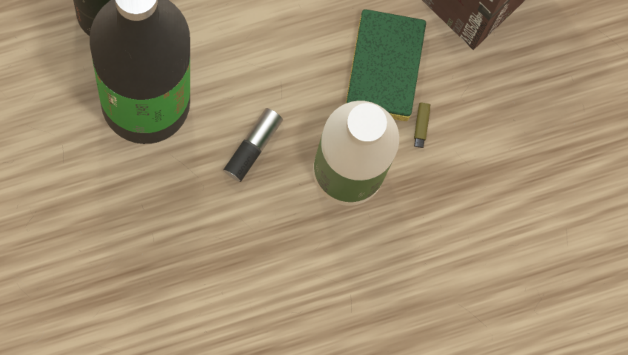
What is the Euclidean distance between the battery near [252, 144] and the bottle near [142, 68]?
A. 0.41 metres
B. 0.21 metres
B.
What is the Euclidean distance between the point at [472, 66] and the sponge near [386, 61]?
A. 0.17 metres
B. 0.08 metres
B.
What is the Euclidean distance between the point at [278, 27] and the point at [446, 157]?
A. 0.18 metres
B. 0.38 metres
A.
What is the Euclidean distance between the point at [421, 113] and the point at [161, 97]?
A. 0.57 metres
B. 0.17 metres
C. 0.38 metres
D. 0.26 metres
D.
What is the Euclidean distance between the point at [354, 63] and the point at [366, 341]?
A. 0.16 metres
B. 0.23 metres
B.
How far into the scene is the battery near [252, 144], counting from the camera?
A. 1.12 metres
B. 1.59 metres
B.
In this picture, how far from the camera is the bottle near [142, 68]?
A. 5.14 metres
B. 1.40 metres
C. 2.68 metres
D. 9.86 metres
B.
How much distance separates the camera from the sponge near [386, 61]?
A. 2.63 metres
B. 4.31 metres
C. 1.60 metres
C.
